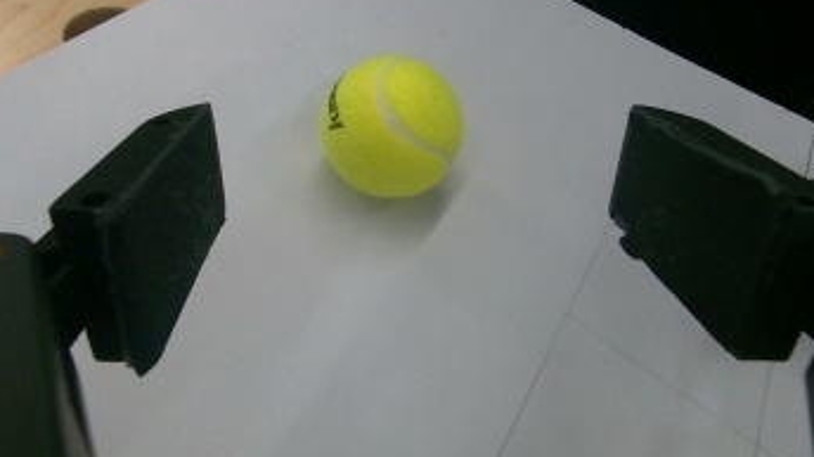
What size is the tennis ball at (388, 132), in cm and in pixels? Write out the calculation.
Actual size: about 6.2 cm
Edge pixels: (360, 190), (422, 65)
Size in the image = sqrt((422 - 360)^2 + (190 - 65)^2) = 140 px
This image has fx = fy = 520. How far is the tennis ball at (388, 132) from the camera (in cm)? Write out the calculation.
Depth = focal length * actual size / size in the image = 520 * 6.2 / 140 = 23.0 cm
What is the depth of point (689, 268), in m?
0.085
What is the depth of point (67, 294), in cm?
6.8
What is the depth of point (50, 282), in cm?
6.6
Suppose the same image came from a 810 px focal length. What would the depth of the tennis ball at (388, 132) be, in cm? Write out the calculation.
Depth = focal length * actual size / size in the image = 810 * 6.2 / 140 = 35.9 cm
